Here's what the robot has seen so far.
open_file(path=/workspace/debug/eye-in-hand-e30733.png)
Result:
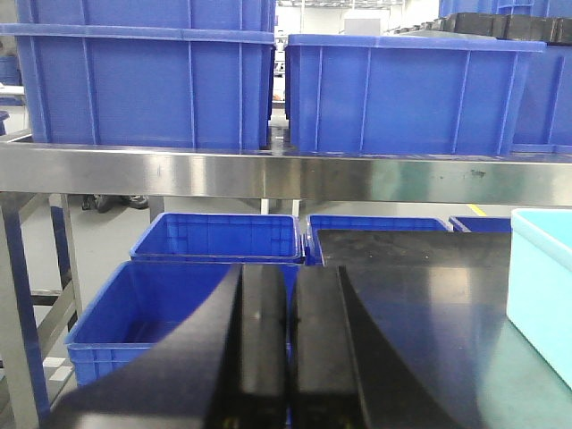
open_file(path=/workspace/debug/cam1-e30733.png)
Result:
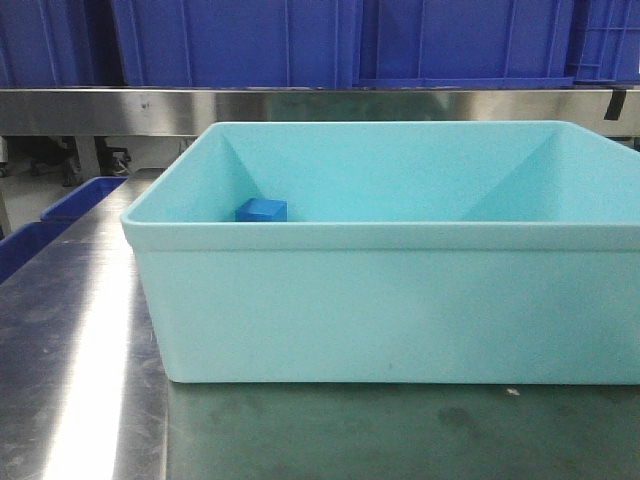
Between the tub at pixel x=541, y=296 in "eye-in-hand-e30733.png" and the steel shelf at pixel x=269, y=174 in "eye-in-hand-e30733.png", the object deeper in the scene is the steel shelf.
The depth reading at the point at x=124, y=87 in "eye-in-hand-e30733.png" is 0.60 metres.
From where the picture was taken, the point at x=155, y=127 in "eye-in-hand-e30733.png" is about 0.62 metres away.
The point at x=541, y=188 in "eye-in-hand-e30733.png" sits 0.60 metres from the camera.
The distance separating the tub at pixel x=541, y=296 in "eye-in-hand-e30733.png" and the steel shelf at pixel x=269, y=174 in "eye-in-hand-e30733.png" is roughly 0.34 metres.
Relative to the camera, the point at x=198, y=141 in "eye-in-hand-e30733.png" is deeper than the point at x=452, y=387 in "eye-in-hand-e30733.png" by 0.29 metres.
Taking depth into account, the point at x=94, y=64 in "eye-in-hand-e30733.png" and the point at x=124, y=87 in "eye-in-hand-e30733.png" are 0.05 metres apart.
